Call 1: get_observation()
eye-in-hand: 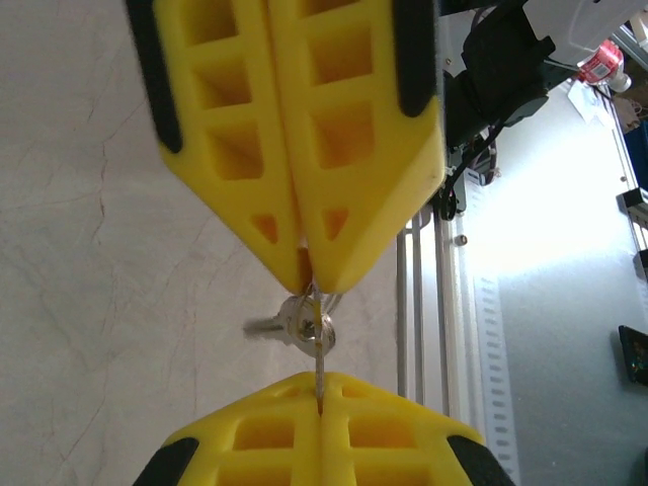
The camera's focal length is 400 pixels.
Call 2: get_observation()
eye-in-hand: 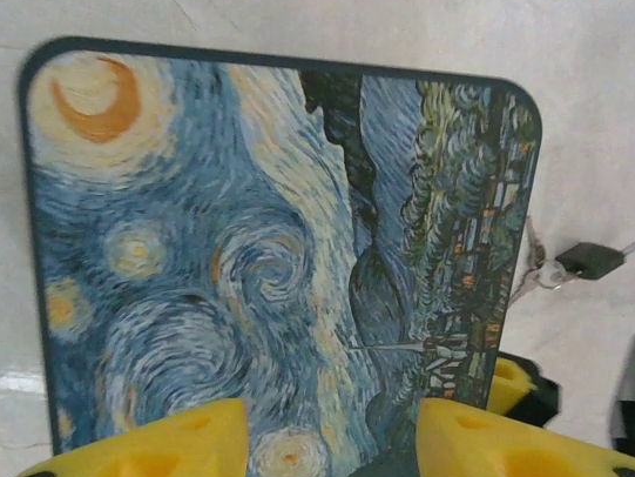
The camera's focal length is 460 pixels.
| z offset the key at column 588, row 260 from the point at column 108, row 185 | 19 centimeters |
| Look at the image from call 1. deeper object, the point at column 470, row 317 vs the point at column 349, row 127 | the point at column 470, row 317 |
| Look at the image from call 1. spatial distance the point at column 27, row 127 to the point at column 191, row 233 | 11 centimeters |
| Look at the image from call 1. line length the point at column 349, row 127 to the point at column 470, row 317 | 36 centimeters |
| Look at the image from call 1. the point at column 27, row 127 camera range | 24 centimeters |
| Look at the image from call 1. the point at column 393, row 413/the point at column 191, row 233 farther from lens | the point at column 191, row 233 |
